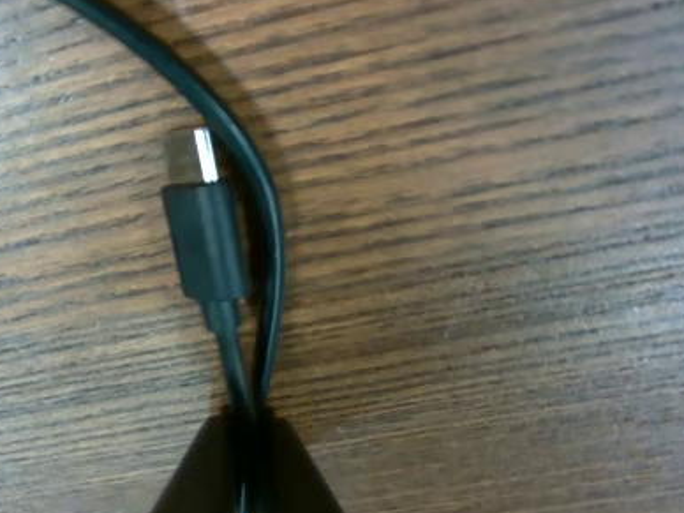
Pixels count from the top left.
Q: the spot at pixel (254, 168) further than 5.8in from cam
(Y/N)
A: N.
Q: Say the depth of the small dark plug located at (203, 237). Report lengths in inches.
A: Its depth is about 3.0in.
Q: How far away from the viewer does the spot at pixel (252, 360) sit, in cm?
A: Its depth is about 9.2cm.
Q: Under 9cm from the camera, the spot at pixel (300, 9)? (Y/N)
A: Y.
